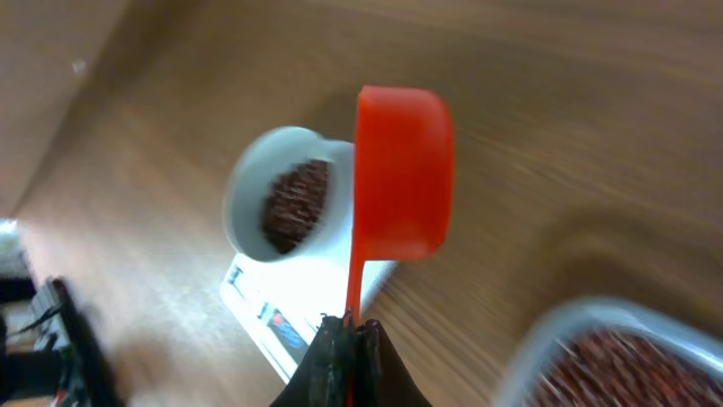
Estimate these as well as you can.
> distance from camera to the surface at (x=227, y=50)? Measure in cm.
56.9 centimeters
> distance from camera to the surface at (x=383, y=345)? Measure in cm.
7.6 centimeters
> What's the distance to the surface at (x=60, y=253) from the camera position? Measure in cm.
68.1 centimeters
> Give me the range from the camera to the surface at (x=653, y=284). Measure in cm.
23.5 centimeters
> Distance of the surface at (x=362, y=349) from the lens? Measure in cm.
7.9 centimeters
